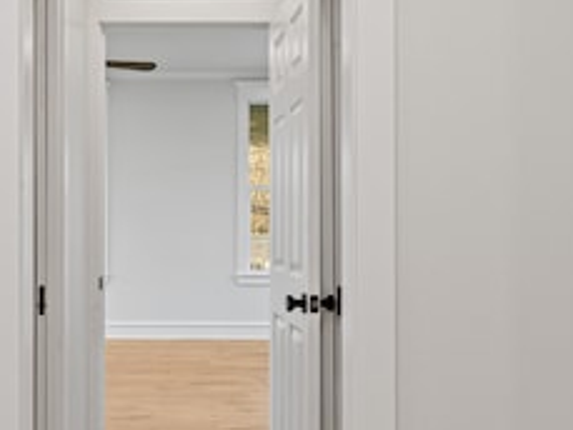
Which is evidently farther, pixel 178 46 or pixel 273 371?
pixel 178 46

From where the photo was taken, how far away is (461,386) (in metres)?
2.11

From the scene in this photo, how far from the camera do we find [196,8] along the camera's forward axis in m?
3.78

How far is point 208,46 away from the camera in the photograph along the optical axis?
308 inches

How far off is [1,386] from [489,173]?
1125 millimetres

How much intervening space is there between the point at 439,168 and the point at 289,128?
1397mm

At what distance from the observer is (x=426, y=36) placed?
2.12 metres

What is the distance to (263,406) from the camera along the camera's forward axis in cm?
578

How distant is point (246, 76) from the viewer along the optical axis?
882 centimetres

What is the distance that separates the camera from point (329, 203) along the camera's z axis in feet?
10.0

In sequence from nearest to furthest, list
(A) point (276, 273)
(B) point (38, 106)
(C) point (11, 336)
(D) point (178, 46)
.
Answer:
(C) point (11, 336) < (B) point (38, 106) < (A) point (276, 273) < (D) point (178, 46)

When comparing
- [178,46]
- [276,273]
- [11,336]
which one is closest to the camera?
[11,336]

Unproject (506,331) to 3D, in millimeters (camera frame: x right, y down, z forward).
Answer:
(457, 245, 2119)

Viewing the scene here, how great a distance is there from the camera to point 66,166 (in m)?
3.15

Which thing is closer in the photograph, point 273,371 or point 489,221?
point 489,221

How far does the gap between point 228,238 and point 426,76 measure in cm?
684

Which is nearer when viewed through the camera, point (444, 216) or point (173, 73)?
point (444, 216)

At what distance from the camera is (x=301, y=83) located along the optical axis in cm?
316

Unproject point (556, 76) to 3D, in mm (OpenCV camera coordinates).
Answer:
(561, -291, 2135)

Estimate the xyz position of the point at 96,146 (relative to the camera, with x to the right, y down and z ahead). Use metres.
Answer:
(-0.74, -0.27, 3.75)

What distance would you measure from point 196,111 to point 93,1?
5.08 metres

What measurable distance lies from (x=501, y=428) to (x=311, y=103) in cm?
124

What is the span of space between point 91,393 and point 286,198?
1057 mm
